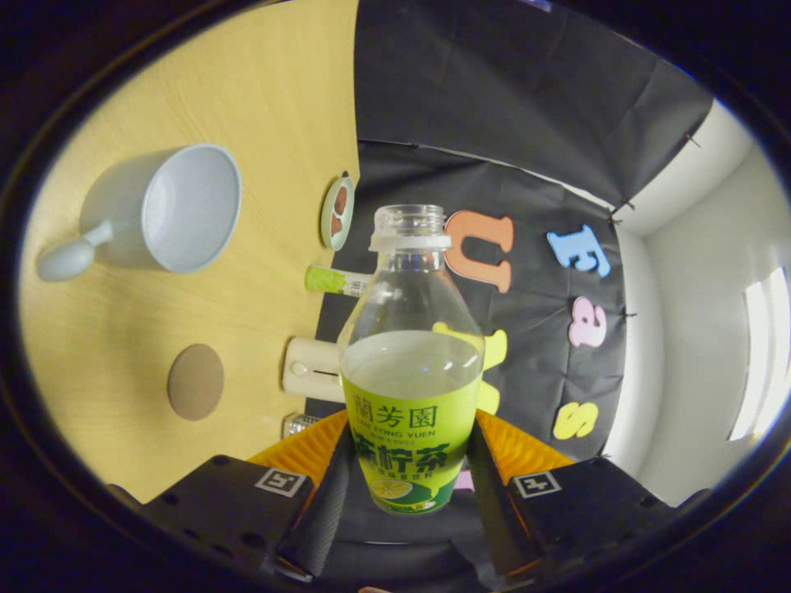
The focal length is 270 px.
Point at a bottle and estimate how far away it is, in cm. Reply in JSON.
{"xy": [409, 338], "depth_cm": 9.5}
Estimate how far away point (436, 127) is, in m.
0.79
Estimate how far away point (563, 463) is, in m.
0.07
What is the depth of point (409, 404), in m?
0.09
